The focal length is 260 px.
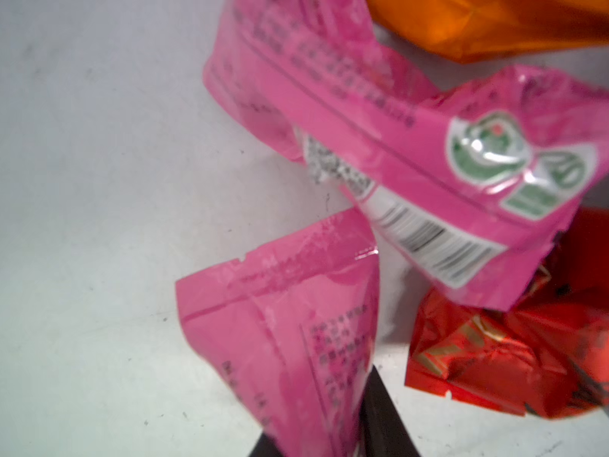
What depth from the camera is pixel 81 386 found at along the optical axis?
13.6 cm

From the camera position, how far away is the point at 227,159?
0.09 meters

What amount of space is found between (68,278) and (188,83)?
98 mm

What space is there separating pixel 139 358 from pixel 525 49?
175 mm

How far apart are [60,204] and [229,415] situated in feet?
0.38

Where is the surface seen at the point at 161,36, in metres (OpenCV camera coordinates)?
(-0.048, -0.060, 0.089)

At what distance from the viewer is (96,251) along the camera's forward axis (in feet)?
0.38

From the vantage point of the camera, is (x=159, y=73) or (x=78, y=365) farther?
(x=78, y=365)

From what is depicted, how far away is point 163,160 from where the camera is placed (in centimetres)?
9.9

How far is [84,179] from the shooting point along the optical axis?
10.8cm

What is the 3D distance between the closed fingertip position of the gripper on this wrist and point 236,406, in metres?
0.06

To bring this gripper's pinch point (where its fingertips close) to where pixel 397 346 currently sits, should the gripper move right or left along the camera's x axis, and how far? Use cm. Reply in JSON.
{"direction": "right", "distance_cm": 3.2}

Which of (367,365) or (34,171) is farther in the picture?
(34,171)

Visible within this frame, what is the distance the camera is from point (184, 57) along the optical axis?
8.9cm

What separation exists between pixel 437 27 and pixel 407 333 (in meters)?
0.09

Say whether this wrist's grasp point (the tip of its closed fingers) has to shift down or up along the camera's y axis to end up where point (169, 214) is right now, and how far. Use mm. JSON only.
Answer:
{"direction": "up", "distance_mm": 55}

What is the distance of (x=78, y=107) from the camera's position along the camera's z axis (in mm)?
101

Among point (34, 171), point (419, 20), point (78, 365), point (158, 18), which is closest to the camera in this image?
point (419, 20)

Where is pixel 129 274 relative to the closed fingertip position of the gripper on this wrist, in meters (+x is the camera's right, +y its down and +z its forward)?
(-0.081, -0.032, 0.019)

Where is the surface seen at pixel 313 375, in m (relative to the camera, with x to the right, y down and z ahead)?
(0.002, 0.034, 0.063)

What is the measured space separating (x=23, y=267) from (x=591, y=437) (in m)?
0.25

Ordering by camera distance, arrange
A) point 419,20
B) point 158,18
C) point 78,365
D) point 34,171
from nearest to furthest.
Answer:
point 419,20, point 158,18, point 34,171, point 78,365

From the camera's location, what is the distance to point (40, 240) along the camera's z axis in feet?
0.39

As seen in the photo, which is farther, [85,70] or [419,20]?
[85,70]

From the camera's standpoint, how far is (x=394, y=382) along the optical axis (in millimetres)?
106

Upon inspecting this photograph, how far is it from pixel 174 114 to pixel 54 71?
4.7 cm

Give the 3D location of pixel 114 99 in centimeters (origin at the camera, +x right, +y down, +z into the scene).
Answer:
(-6.8, -4.4, 9.7)
